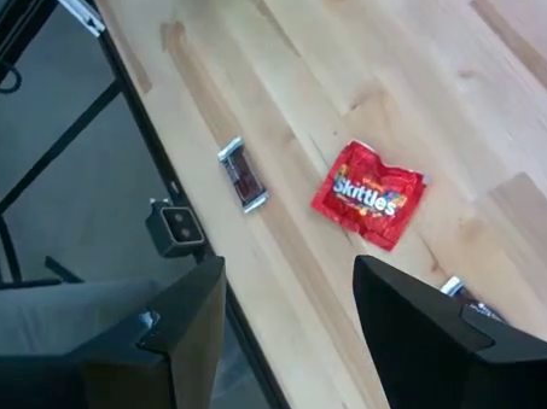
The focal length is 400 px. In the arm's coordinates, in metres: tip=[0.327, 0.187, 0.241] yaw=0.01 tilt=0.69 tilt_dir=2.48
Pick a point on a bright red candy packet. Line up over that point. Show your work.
Bright red candy packet: pixel (367, 198)
Spot straight below the gripper: (443, 247)
Gap right in the image ≈ -0.057 m
Gap up in the image ≈ 0.041 m
Image right, in the arm's axes = (cos(yaw), sin(yaw)) = (cos(0.01), sin(0.01)) = (1.000, 0.010)
Image up, in the arm's axes = (-sin(yaw), cos(yaw)) = (-0.010, 1.000)
Move = gap right · image right + gap up · image up = -0.057 · (1.000, 0.010) + 0.041 · (-0.010, 1.000) = (-0.057, 0.040) m
New position = tip + move = (0.327, 0.187) + (-0.057, 0.040) = (0.270, 0.227) m
Length of the move = √((-0.057)² + 0.040²) = 0.070 m
Lined up before moving (within 0.02 m)? 0.070 ≥ 0.02, so no
